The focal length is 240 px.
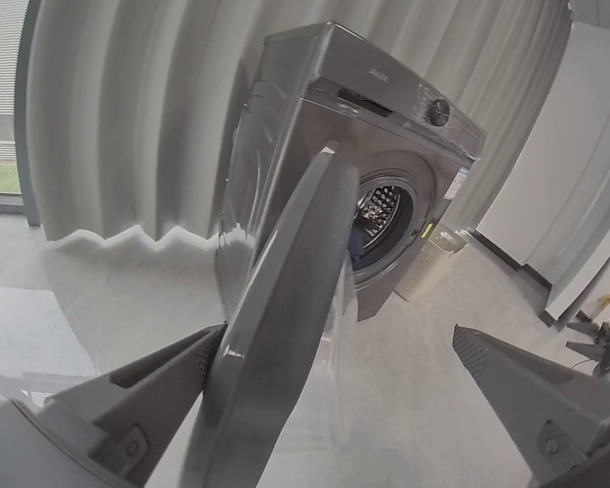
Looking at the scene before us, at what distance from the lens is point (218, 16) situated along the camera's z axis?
1.704 feet

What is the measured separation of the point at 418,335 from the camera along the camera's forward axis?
3.191 ft

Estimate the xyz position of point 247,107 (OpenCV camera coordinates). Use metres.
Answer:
(-0.171, -0.377, 0.601)

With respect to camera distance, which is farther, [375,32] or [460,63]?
[460,63]

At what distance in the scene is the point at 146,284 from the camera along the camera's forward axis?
0.773 m

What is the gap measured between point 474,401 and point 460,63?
1620 millimetres

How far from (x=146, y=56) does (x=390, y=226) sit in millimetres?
928

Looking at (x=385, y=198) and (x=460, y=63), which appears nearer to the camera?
(x=385, y=198)

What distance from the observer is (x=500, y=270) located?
6.145 ft

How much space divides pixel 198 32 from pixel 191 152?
1.323 ft

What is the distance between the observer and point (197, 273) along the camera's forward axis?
0.892 m

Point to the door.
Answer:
(283, 338)

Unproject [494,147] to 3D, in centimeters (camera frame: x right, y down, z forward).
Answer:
(158.7, -77.9, 151.5)

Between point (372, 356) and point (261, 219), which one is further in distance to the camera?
point (372, 356)

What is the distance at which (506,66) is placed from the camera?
3.222ft

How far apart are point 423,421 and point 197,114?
1.274m

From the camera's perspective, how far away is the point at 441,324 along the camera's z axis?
107.0 cm

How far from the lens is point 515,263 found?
207.2 centimetres
